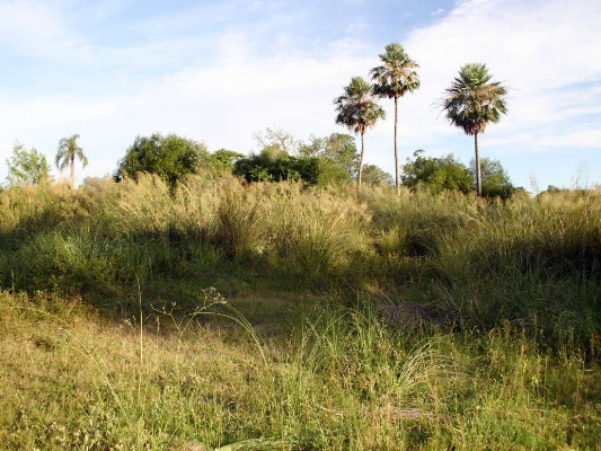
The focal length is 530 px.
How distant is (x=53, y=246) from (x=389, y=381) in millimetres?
6792

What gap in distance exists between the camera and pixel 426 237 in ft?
37.7

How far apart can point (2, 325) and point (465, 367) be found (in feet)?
17.1

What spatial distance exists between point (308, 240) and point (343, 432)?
20.7 ft

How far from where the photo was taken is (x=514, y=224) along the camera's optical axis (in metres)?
8.30

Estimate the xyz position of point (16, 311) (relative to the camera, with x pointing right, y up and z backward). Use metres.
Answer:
(-3.52, -1.07, -6.61)

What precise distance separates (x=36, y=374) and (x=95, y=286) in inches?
131

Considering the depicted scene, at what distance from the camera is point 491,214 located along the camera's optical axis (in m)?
10.2

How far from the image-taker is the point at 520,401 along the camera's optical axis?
12.8 feet

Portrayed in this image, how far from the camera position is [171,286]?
8.23 metres

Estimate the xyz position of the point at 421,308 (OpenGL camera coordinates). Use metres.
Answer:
(1.46, -1.00, -6.40)

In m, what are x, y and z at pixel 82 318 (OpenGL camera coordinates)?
(-2.68, -1.15, -6.57)

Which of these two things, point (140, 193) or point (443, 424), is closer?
point (443, 424)

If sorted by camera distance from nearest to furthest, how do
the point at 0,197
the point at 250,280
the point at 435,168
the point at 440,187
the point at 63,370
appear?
the point at 63,370 → the point at 250,280 → the point at 0,197 → the point at 440,187 → the point at 435,168

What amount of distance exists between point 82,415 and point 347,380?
1984 mm

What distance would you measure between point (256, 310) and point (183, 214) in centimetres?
433

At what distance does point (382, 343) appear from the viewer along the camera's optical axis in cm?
494

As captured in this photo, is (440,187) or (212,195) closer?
(212,195)

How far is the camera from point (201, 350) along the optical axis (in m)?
5.46

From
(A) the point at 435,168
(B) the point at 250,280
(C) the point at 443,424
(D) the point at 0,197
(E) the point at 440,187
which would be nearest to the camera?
(C) the point at 443,424

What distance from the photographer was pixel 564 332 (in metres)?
5.16

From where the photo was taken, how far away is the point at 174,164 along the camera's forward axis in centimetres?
2062

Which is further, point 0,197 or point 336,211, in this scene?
point 0,197
